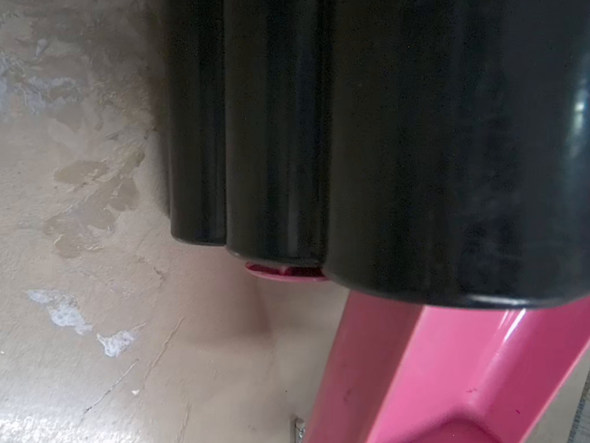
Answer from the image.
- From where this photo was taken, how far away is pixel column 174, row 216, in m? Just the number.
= 0.201
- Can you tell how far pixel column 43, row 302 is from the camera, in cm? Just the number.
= 18.0
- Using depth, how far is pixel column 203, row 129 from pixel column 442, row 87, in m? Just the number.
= 0.112
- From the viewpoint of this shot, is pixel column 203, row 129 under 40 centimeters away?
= yes
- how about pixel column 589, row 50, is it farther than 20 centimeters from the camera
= no
